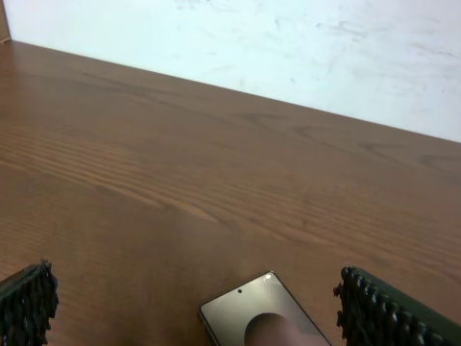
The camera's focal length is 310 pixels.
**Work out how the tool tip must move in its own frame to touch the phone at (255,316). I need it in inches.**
1.6 to the right, 5.3 down, 3.9 forward

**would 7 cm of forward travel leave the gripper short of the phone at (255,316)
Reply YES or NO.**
YES

